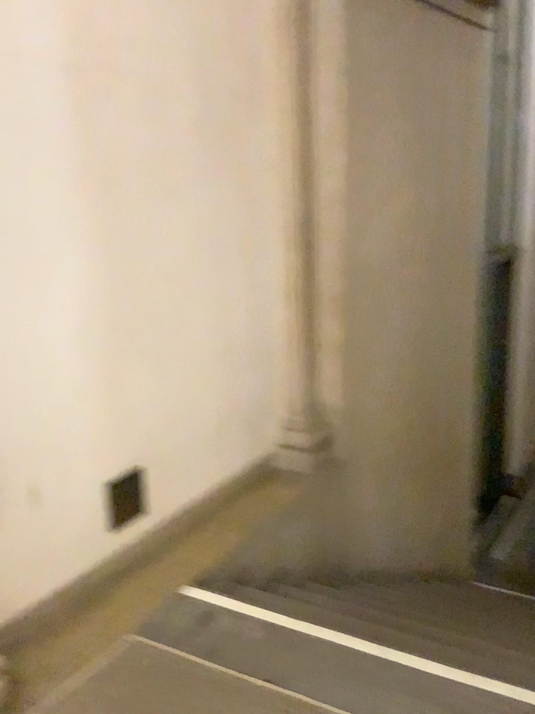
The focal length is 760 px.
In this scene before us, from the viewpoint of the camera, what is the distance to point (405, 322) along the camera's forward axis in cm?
442

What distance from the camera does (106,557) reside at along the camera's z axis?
9.47 feet

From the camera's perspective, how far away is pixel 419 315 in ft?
14.8

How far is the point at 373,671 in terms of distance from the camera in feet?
7.62

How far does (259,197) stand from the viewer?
3533 millimetres

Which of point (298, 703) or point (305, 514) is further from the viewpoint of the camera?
point (305, 514)

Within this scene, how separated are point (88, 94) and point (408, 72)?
2.17 metres

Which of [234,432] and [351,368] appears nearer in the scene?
[234,432]

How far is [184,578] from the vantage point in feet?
9.64

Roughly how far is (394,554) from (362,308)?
4.98ft

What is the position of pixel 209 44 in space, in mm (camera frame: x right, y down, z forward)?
(-235, -1270, 3112)

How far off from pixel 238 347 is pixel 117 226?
0.95 m

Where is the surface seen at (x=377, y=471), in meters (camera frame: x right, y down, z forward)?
(0.61, 0.64, 4.24)

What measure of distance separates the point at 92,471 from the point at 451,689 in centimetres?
142

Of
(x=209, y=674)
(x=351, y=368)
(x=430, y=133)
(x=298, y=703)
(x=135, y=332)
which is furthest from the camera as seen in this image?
(x=430, y=133)

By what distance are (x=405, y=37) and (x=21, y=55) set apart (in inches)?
94.5

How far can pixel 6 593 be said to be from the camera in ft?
8.14

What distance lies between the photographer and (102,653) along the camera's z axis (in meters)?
2.47

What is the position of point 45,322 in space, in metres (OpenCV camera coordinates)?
(-0.73, -0.11, 2.51)

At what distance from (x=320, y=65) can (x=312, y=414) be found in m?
1.69

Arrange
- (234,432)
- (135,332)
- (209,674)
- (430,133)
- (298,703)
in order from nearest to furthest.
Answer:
(298,703)
(209,674)
(135,332)
(234,432)
(430,133)

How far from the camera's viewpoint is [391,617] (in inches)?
129
